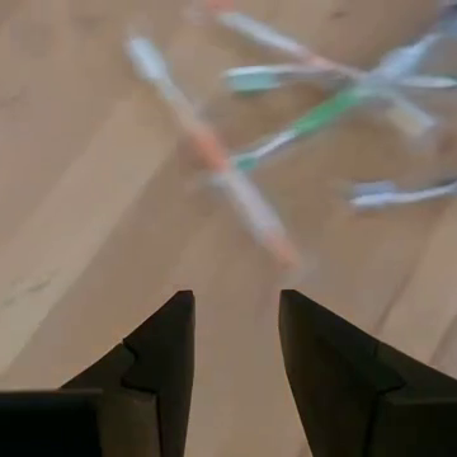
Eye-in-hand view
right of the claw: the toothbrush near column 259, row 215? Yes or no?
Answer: Yes
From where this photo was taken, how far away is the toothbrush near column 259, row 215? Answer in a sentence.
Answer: The image puts the toothbrush near column 259, row 215 at a depth of 282 mm.
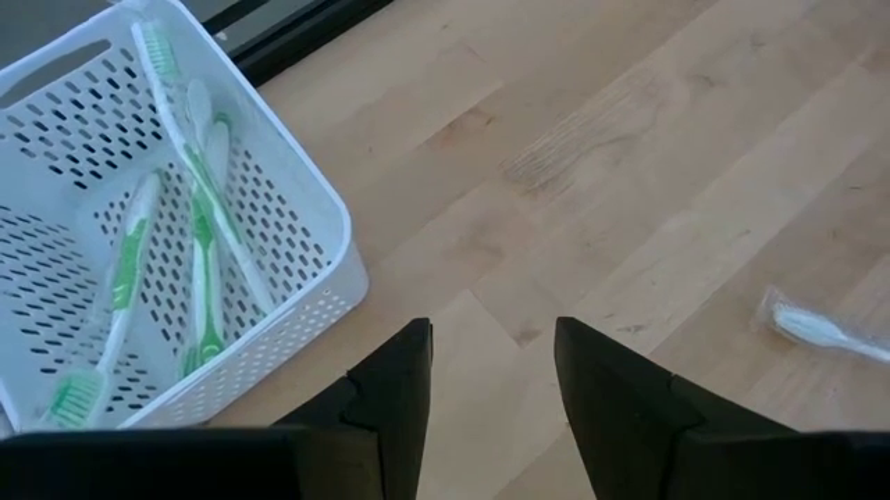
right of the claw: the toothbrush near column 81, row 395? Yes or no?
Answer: No
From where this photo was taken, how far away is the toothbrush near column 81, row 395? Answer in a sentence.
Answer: The image puts the toothbrush near column 81, row 395 at a depth of 172 mm.
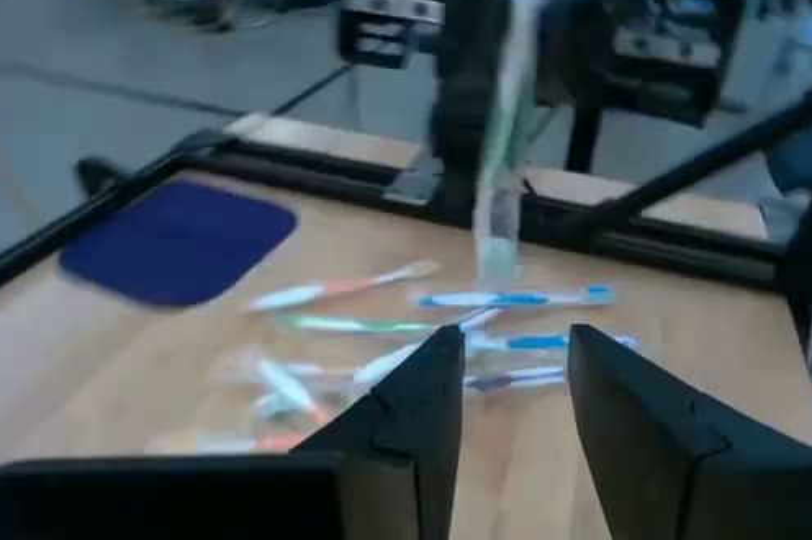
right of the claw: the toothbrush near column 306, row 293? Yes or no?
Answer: No
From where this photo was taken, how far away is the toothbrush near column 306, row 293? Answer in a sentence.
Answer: The image puts the toothbrush near column 306, row 293 at a depth of 497 mm.
